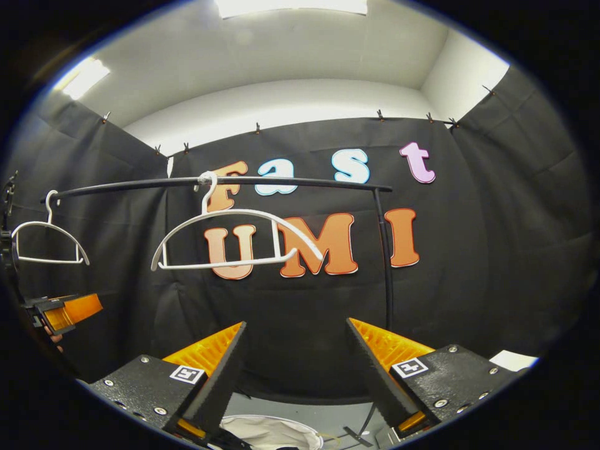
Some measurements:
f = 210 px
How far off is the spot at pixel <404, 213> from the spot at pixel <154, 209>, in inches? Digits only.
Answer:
55.4
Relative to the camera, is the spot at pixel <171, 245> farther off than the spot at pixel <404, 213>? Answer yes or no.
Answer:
Yes.
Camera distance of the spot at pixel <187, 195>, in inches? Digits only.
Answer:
44.2
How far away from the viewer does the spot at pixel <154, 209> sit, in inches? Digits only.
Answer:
39.7
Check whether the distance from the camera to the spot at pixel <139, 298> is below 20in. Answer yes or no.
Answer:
No.
